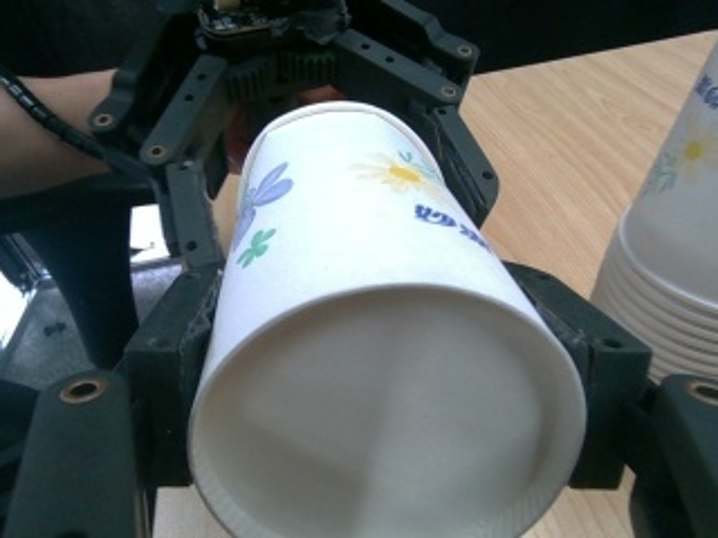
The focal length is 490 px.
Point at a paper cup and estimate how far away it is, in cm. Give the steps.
Position in the image: (387, 420)
Edges: (216, 320), (539, 320)
Size in the image = 539 − 216 = 323 px
Real size ≈ 4.4 cm
Depth = focal length × real size / size in the image = 490 × 4.4 / 323 = 6.7 cm
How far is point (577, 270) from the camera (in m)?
0.305
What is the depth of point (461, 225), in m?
0.080
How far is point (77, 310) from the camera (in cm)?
50.5
